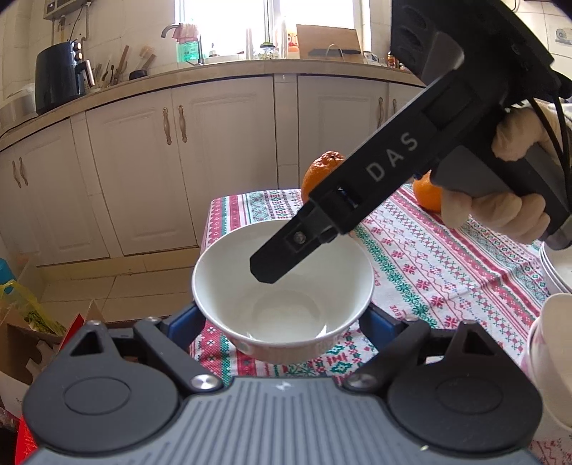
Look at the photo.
<question>Given the spot at [143, 162] and the spot at [435, 187], return the one closer to the camera.</question>
<answer>the spot at [435, 187]</answer>
<question>Which of the spot at [306, 191] and the spot at [69, 271] is at the greater distance from the camera?</question>
<answer>the spot at [69, 271]</answer>
<question>I need to know: is the spot at [310, 24] nearer the camera than the spot at [114, 314] is? Answer yes or no.</question>
<answer>no</answer>
<question>Estimate the real-world distance between the spot at [329, 57] and the spot at [69, 271]. Answer in m.</question>
<answer>1.752 metres</answer>
<question>the depth at the spot at [329, 57]? Answer in m.</question>
<answer>1.136 metres</answer>
<question>How long would a straight line from the spot at [310, 24] to the spot at [306, 191] be? Answer in m.</question>
<answer>1.428 metres</answer>
